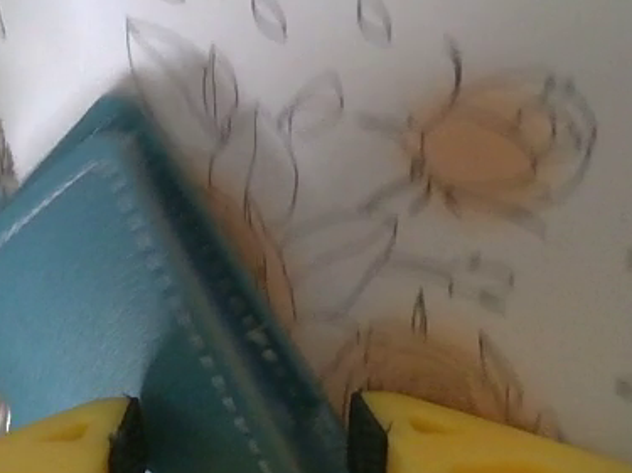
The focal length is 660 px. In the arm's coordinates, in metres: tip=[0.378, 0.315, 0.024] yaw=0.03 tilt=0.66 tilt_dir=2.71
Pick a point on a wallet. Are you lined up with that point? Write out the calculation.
Wallet: at (101, 285)
Where the gripper would land if lowered vertically: (247, 424)
Gap right in the image ≈ -0.021 m
Gap up in the image ≈ 0.019 m
Image right, in the arm's axes = (cos(yaw), sin(yaw)) = (cos(0.03), sin(0.03)) = (1.000, 0.030)
Image up, in the arm's axes = (-sin(yaw), cos(yaw)) = (-0.030, 1.000)
Move = gap right * image right + gap up * image up = -0.021 * (1.000, 0.030) + 0.019 * (-0.030, 1.000) = (-0.022, 0.018) m
Goal = tip + move = (0.378, 0.315) + (-0.022, 0.018) = (0.356, 0.333) m
Length of the move = sqrt((-0.022)^2 + 0.018^2) = 0.028 m
Lined up (within 0.02 m)? 0.028 >= 0.02, so no
